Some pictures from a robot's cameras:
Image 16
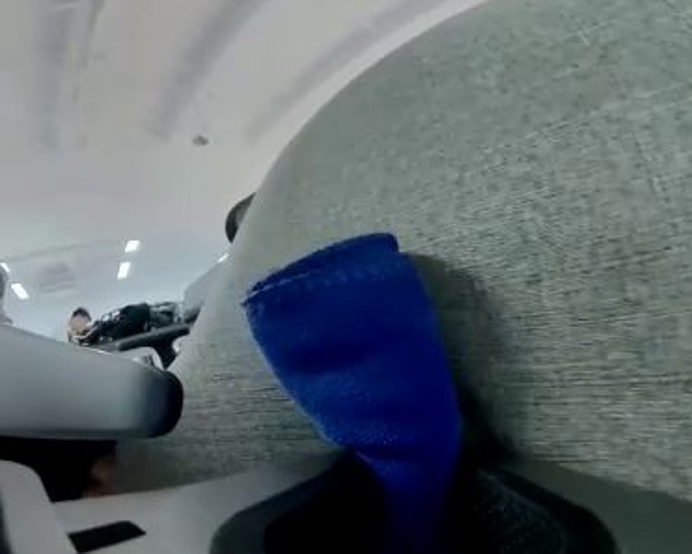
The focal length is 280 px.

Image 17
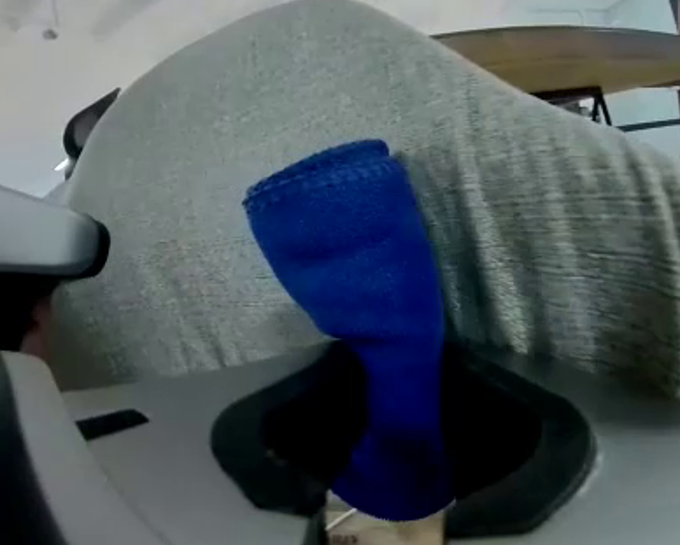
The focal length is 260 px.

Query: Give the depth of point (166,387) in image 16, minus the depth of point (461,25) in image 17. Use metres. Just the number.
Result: -2.64
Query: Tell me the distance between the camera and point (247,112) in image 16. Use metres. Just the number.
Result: 3.72
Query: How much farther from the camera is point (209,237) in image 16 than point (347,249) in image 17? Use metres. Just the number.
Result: 5.08
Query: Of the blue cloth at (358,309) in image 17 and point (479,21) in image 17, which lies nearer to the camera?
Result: blue cloth at (358,309) in image 17
